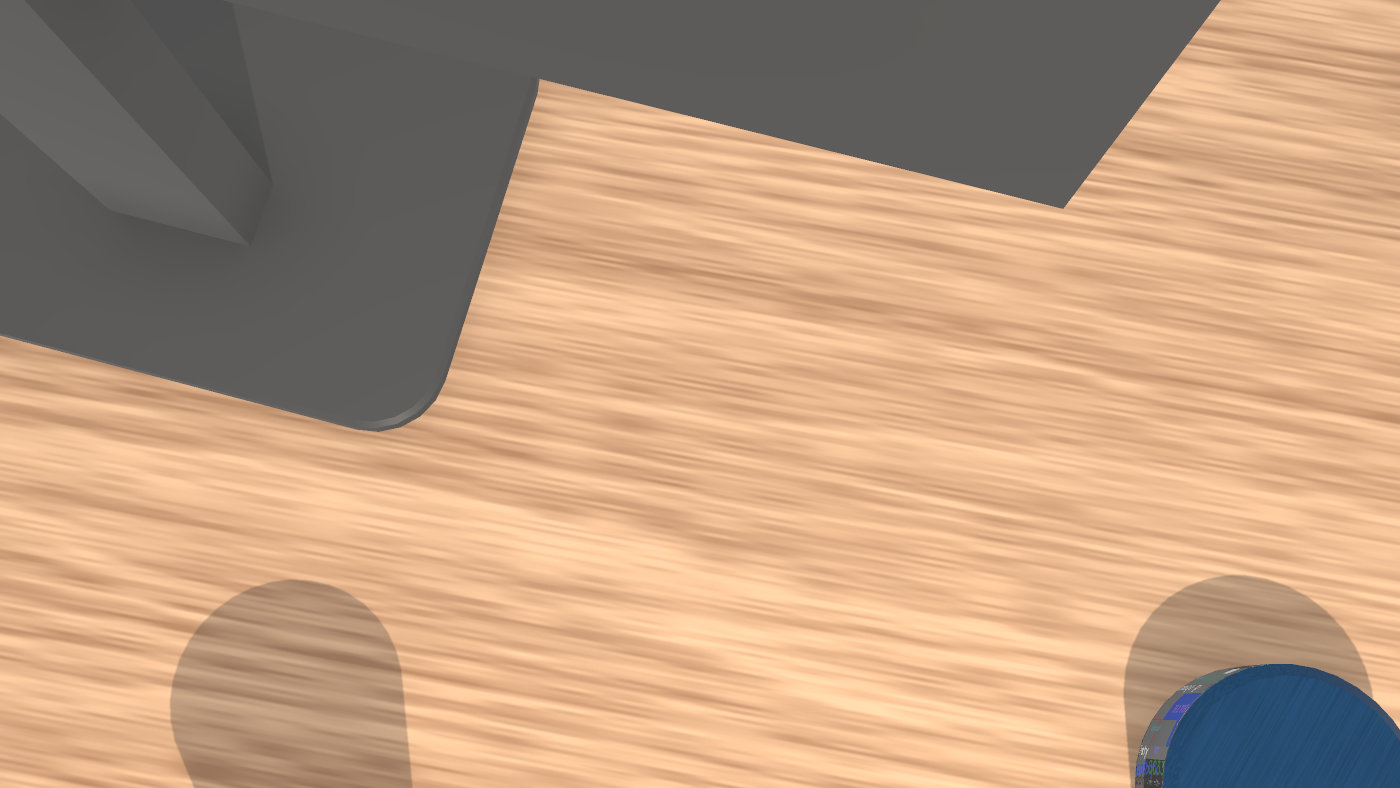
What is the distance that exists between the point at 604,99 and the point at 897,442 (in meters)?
0.174

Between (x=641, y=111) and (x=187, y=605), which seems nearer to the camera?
(x=187, y=605)

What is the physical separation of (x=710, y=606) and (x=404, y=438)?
127mm

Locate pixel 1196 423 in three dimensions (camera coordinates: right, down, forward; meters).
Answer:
(0.183, 0.011, 0.479)

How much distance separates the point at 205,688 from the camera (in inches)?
17.78

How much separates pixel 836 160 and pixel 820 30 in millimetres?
219

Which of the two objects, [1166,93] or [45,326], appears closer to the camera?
[45,326]

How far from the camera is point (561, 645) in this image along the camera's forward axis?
0.457 meters

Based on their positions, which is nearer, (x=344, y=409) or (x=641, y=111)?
(x=344, y=409)

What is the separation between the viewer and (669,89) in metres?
0.330

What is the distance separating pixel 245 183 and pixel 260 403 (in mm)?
79

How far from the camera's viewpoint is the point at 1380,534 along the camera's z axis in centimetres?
47.0

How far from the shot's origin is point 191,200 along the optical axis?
1.452ft

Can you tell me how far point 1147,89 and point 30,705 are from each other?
407 millimetres

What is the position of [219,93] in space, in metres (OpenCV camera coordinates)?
(-0.182, -0.114, 0.494)

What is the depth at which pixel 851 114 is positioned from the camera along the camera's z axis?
0.318 meters

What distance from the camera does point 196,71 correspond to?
1.629 feet

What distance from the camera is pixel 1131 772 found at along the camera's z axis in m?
0.449

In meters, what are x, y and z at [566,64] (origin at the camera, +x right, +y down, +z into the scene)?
(-0.034, -0.084, 0.332)

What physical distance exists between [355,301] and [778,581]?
18.4cm

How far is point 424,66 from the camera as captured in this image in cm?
49.8
